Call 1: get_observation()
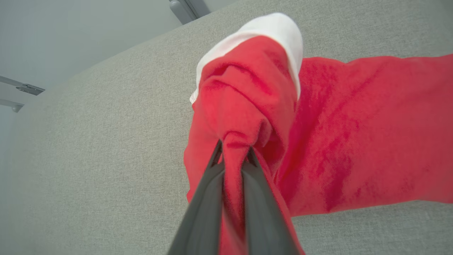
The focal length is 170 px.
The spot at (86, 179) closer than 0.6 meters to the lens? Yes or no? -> Yes
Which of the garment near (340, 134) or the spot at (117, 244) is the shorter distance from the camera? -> garment near (340, 134)
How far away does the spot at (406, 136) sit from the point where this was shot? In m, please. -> 0.152
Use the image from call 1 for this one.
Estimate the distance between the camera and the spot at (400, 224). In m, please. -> 0.147
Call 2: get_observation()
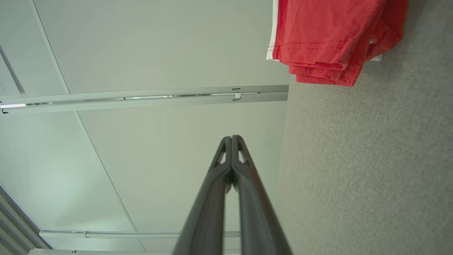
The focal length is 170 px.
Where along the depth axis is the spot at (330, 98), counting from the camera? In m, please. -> 0.205
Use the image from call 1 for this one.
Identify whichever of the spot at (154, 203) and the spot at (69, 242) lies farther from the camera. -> spot at (69, 242)
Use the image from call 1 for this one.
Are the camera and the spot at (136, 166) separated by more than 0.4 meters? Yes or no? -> No
